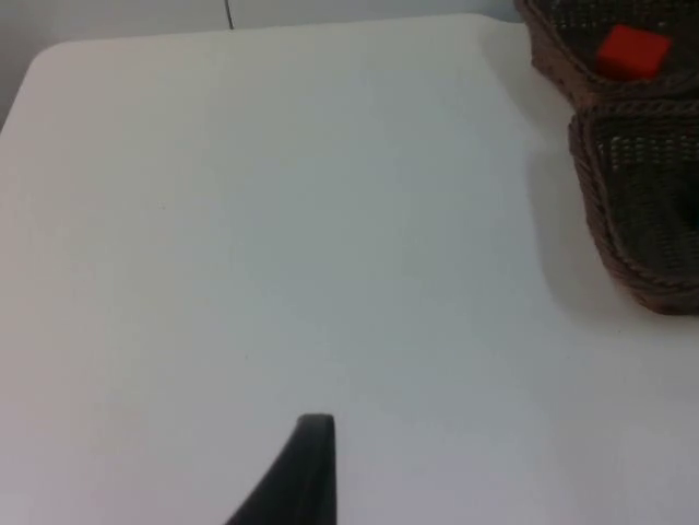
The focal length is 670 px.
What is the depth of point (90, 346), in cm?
48.2
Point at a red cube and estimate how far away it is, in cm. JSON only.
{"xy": [631, 54], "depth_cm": 56.9}
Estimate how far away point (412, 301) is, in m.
0.497
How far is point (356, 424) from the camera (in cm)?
43.5
